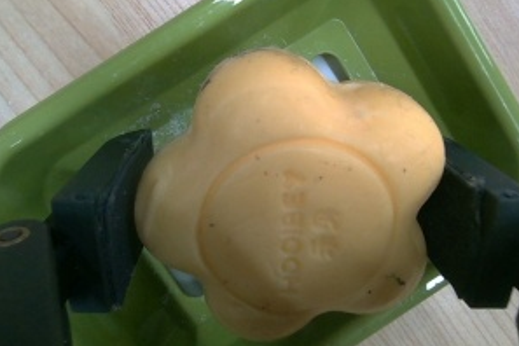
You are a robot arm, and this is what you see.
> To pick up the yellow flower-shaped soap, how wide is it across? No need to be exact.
Approx. 5 cm.
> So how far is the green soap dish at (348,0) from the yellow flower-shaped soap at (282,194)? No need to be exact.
Approx. 7 cm.
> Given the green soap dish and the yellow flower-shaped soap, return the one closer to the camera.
The yellow flower-shaped soap.
